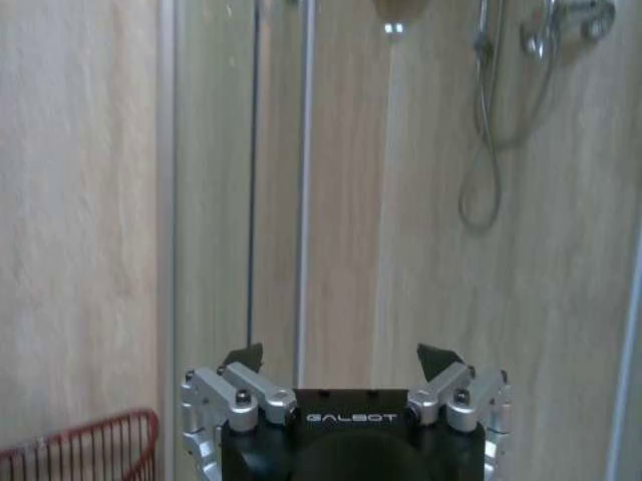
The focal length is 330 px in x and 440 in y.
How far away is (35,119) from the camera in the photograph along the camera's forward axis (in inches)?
25.04

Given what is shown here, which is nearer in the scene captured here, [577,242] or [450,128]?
[577,242]

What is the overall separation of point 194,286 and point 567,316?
1.01m

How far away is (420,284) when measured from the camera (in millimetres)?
1233

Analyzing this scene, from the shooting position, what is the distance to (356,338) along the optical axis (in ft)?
4.39

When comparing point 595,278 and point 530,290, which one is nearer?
point 595,278

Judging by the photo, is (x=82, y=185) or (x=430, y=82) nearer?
(x=82, y=185)

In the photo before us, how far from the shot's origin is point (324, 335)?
1.22 meters

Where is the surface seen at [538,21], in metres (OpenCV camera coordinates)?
(0.608, -0.466, 0.910)

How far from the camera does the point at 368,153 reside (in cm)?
128.1

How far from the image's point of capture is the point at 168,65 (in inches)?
29.84

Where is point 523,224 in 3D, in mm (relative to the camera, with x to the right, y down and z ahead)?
(606, -42, 973)

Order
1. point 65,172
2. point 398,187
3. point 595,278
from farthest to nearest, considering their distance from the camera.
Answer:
point 398,187, point 595,278, point 65,172

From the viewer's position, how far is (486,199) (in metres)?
1.05

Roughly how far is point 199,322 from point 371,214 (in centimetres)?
75.6

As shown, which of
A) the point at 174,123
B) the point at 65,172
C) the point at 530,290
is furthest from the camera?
the point at 530,290

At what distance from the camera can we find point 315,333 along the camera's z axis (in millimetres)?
1188

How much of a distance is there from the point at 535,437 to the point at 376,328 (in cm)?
61.4

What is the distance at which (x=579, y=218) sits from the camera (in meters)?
0.87

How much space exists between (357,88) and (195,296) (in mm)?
795

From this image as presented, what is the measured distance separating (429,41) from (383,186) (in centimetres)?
43.4

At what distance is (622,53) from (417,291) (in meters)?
0.75

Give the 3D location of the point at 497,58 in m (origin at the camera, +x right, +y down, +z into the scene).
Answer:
(0.550, -0.434, 1.016)
